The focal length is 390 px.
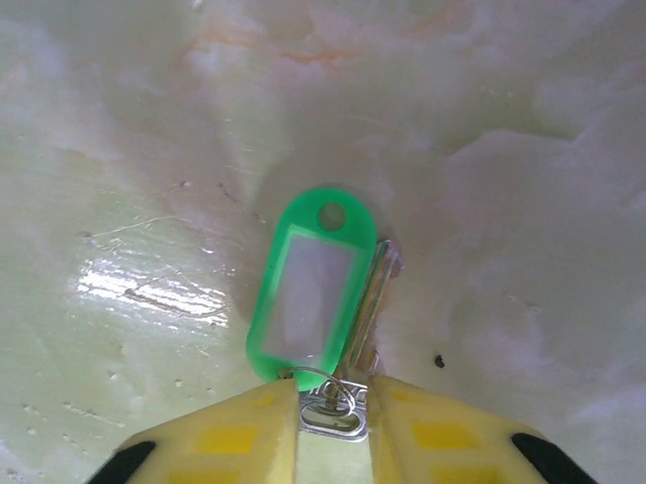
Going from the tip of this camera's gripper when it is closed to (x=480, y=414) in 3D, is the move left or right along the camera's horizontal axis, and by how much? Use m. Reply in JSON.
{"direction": "right", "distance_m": 0.026}

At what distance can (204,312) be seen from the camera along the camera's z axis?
0.311 feet

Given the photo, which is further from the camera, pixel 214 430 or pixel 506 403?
pixel 506 403

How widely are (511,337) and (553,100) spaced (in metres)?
0.06

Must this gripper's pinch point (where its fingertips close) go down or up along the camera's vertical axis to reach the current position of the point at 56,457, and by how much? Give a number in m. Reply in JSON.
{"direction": "down", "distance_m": 0.023}

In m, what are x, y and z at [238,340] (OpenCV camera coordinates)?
(-0.021, 0.024, 0.097)

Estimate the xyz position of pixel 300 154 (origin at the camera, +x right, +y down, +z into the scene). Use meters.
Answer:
(-0.005, -0.019, 0.084)

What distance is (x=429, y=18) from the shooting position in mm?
77

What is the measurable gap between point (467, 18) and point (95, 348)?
11.3 cm

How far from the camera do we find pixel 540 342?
0.10 meters

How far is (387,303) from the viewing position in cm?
9.4

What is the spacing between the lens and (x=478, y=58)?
0.08m

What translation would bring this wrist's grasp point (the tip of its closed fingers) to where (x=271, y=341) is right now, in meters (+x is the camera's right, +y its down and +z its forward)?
(-0.015, -0.013, 0.001)

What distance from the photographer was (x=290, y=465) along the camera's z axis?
0.253ft

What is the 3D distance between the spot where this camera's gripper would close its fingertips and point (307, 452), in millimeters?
25

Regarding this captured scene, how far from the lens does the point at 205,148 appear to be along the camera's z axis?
8.4 cm

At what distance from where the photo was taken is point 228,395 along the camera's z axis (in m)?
0.10

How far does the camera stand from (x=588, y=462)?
10.6 cm

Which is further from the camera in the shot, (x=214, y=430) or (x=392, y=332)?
(x=392, y=332)

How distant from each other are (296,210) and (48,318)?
0.07 metres

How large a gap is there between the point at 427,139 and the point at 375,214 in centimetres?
1.9

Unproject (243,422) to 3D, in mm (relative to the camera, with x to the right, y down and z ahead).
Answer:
(-15, 33, 71)

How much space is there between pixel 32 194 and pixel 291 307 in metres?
0.06

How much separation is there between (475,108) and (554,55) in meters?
0.02
